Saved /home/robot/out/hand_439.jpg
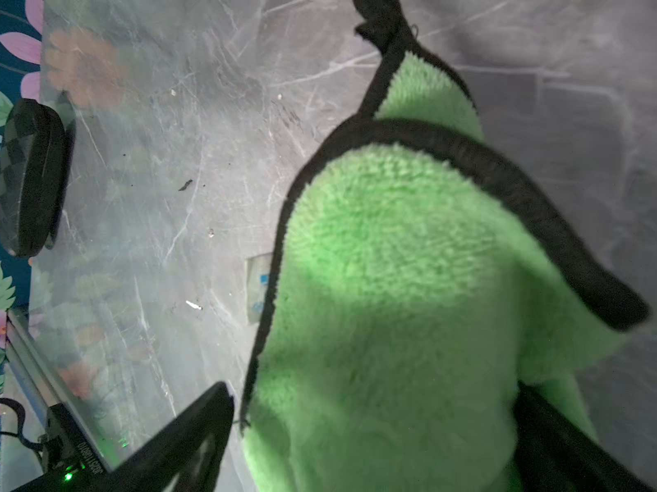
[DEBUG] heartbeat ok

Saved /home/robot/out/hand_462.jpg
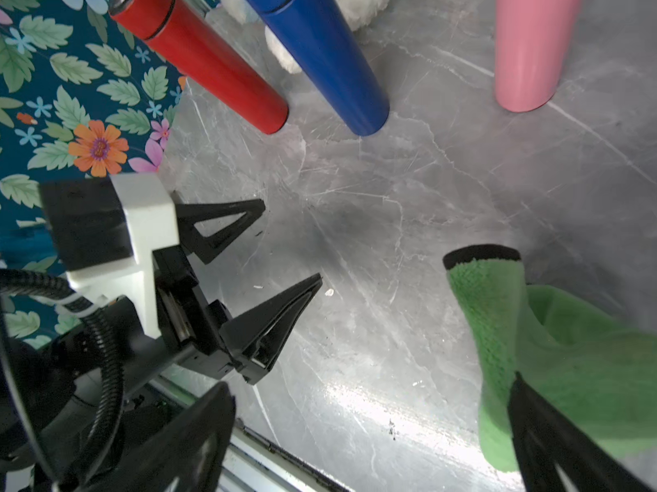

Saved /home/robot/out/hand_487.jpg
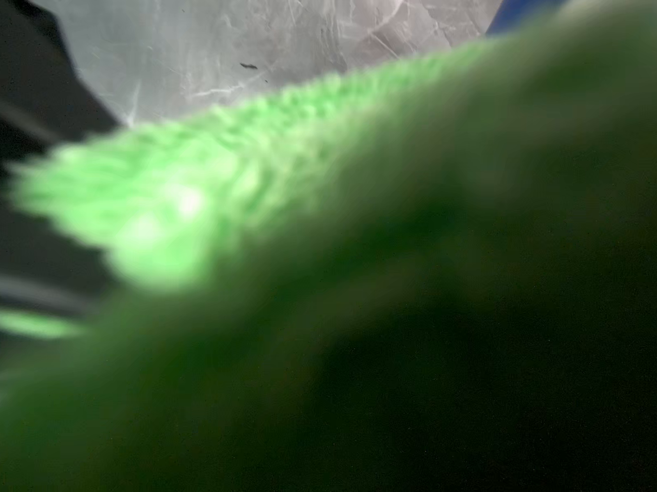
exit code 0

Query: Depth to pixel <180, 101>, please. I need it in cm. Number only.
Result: 27.5
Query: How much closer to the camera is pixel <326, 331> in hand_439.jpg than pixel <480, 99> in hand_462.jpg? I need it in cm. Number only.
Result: 24.1
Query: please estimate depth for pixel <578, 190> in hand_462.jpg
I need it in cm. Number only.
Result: 24.7
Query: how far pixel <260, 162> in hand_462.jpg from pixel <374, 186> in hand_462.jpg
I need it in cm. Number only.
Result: 22.1
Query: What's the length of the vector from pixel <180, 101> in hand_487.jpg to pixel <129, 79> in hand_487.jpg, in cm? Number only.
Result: 5.5
